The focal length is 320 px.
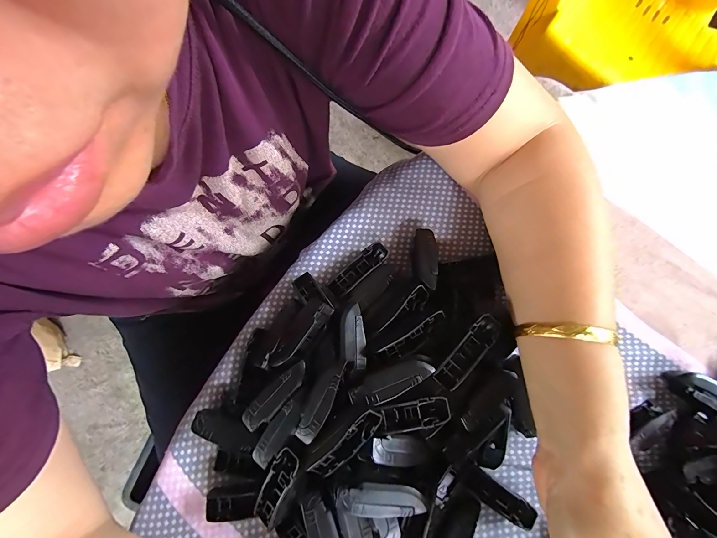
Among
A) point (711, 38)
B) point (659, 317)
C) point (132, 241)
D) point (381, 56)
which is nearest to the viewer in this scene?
point (381, 56)

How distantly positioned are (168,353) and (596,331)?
20.81 inches

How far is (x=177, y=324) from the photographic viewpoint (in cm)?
49.8

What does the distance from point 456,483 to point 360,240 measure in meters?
0.191

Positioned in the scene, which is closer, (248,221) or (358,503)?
(358,503)

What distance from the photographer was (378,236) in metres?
0.273

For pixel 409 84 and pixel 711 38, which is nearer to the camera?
pixel 409 84

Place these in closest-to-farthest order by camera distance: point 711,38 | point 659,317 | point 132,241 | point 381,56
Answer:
point 381,56 → point 132,241 → point 659,317 → point 711,38

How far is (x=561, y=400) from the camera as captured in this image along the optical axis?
180 millimetres

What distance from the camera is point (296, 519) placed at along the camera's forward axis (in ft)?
0.703

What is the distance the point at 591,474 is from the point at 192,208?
0.974 ft

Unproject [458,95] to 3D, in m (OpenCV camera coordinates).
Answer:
(0.060, -0.105, 0.196)

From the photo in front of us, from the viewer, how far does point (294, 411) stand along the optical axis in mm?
208

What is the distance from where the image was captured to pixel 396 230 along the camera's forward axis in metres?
0.274

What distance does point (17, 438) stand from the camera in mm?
176

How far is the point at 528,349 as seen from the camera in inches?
8.26

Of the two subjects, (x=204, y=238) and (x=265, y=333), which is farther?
(x=204, y=238)

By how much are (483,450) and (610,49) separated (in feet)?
4.241

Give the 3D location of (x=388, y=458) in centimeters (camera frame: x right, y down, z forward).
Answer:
(1.8, 11.3, 19.3)

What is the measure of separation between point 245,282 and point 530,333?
344mm

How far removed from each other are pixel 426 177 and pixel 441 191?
0.018 meters

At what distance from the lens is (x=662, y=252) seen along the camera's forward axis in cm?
26.6

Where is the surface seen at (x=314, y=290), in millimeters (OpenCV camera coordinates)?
(-33, 16, 243)
